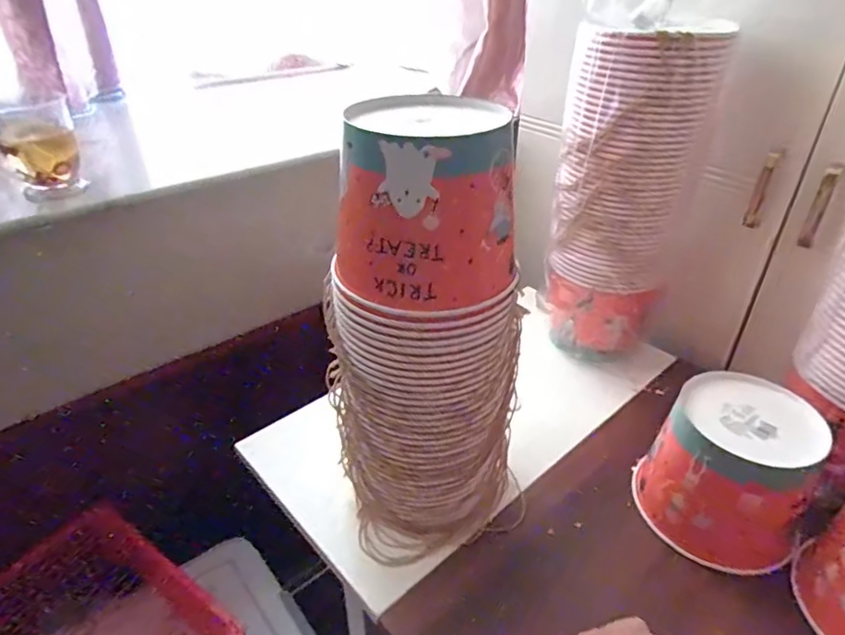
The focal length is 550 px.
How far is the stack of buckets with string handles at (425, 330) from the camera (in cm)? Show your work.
Endpoints: (414, 96), (434, 552)
Actual size ≈ 42.0 cm
Size in pixels = √((434 − 414)² + (552 − 96)²) = 456 px
Distance from the camera = focal length × actual size / size in pixels = 550 × 42.0 / 456 = 50.7 cm
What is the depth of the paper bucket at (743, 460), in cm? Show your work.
Endpoints: (762, 378), (694, 562)
Actual size ≈ 19.9 cm
Size in pixels = √((762 − 694)² + (562 − 378)²) = 196 px
Distance from the camera = focal length × actual size / size in pixels = 550 × 19.9 / 196 = 55.8 cm
